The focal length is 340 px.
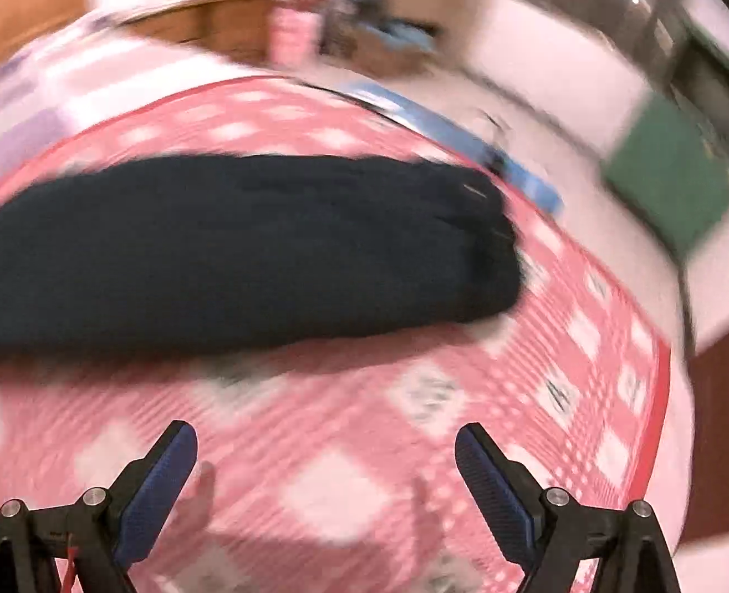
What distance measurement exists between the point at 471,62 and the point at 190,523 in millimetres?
3349

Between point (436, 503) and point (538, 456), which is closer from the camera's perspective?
point (436, 503)

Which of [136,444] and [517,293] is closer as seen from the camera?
[136,444]

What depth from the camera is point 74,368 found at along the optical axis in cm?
13.2

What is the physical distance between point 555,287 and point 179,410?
0.290m

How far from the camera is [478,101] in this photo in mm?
2065

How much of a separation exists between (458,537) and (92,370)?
0.209 m

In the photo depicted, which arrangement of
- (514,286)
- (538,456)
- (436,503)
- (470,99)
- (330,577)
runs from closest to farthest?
(330,577) → (436,503) → (538,456) → (514,286) → (470,99)

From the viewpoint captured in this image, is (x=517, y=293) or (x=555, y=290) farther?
(x=555, y=290)

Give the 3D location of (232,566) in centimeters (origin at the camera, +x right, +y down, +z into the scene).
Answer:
(-5.3, 11.3, 10.1)

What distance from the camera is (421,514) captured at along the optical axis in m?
0.135

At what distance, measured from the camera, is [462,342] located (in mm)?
202

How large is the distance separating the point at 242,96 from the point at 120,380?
15.35 inches

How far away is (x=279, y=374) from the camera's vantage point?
163 mm

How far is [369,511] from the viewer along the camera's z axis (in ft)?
0.431

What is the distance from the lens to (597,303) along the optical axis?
269 mm

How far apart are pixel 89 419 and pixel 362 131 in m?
0.364

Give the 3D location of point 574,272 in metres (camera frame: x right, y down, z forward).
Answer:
(0.204, -0.028, 0.284)

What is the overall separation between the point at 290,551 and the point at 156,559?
0.202 ft

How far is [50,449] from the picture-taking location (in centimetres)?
10.3

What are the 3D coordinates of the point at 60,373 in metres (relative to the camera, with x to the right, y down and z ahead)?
(-0.166, 0.038, 0.127)

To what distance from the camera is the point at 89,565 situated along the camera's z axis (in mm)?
30

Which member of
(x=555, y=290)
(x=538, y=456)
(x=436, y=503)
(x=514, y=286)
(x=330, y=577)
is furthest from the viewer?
(x=555, y=290)
